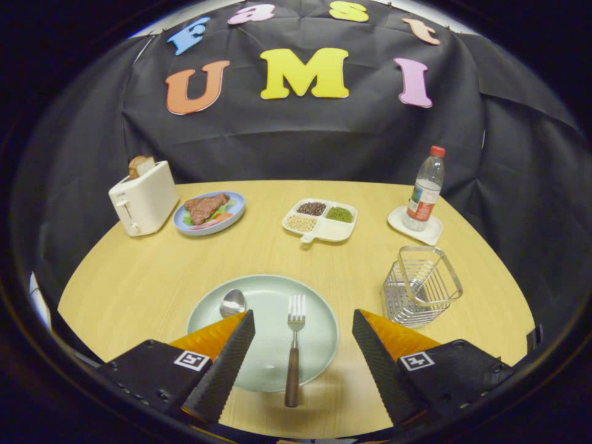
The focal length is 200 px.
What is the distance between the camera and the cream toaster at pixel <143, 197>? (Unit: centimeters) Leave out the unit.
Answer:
37.0
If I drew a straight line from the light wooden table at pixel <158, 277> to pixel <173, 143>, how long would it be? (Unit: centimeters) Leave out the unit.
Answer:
73.8
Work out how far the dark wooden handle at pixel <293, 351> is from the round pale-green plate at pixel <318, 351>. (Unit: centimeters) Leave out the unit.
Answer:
3.0
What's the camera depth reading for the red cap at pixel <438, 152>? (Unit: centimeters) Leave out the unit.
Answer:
31.0
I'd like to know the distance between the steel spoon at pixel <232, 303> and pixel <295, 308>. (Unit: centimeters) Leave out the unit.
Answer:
9.4
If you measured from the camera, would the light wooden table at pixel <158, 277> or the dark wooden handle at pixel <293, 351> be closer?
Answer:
dark wooden handle
